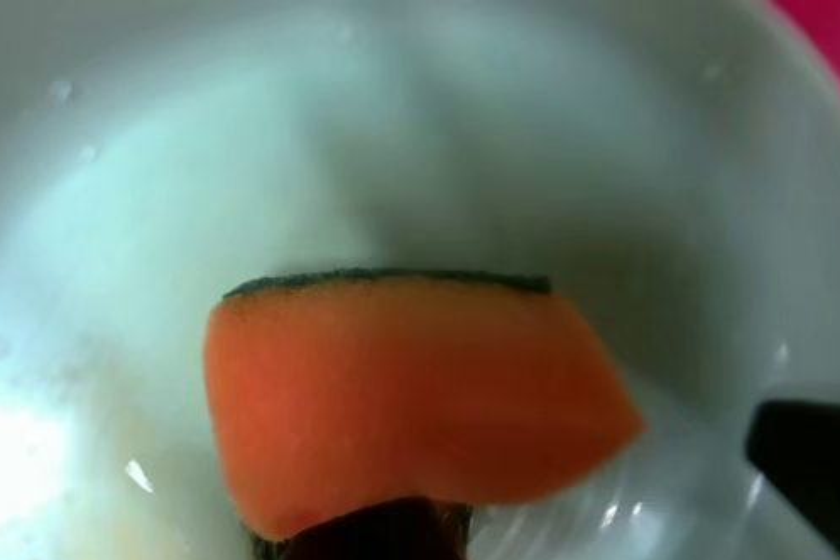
Prompt: How long is the orange sponge physically? (in cm) Leave out the unit.
Response: 7.5

Prompt: Would you mind estimating how wide the orange sponge is? (in cm) Leave out the unit.
Response: 4.1

Prompt: how far away is the orange sponge from the camera in this shot
(in cm) Leave out the unit.
Response: 9.5

